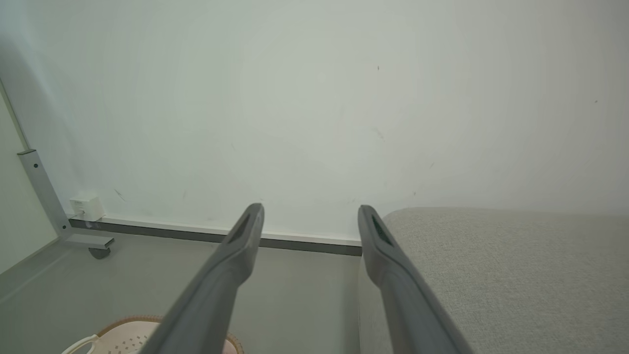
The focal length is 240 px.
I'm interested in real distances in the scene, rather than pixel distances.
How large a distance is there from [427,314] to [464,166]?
738 mm

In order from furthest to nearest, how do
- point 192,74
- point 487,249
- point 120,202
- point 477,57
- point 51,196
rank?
1. point 120,202
2. point 51,196
3. point 192,74
4. point 477,57
5. point 487,249

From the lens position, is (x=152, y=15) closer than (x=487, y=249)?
No

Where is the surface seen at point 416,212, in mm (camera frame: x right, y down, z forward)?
(204, 32, 473)

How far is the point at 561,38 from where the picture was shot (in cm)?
50.8

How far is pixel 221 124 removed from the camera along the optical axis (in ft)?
2.322

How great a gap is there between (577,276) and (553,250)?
0.163 feet

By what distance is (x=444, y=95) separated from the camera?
60.0cm

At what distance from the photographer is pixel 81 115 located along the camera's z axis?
0.750 m

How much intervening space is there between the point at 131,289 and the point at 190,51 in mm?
703

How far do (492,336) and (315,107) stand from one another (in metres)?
0.595

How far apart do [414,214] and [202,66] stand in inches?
25.73

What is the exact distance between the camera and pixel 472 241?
14.35 inches

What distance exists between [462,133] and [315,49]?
0.441 metres

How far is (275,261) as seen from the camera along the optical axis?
832mm

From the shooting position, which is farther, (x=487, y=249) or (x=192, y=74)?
(x=192, y=74)

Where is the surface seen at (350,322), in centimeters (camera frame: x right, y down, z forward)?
(9.7, 33.4, 63.0)

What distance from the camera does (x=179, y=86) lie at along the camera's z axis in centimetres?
67.4

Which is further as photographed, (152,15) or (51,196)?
(51,196)

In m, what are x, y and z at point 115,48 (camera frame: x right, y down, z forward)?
(-0.555, -0.415, 0.647)

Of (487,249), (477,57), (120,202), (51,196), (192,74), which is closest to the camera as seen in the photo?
(487,249)

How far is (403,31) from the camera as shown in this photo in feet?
1.812

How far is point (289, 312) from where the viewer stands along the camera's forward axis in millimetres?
653
